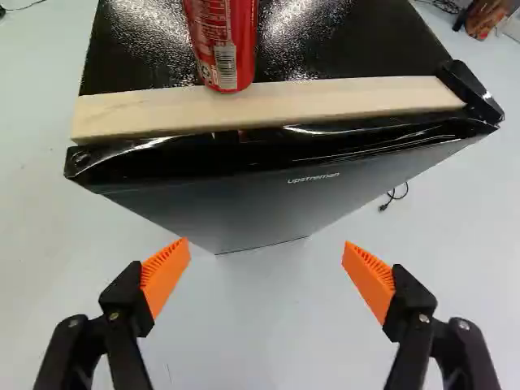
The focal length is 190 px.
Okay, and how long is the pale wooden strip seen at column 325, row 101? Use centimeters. approximately 42.6 centimeters
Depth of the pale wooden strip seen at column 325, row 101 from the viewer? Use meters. approximately 0.213 meters
